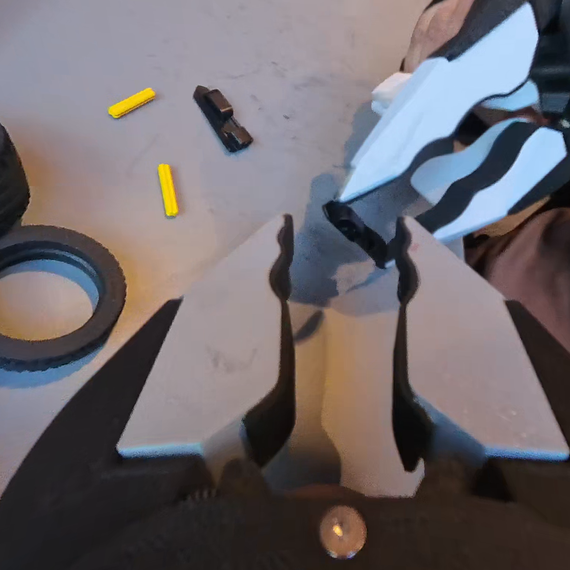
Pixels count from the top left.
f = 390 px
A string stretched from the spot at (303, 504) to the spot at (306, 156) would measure 19.4 centimetres.
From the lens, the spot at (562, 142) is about 15.7 centimetres away.
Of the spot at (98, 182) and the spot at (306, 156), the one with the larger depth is the spot at (306, 156).
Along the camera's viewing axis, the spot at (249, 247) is 11.4 centimetres out.
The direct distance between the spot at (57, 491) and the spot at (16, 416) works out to 7.4 centimetres.
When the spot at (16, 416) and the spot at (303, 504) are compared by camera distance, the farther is the spot at (16, 416).
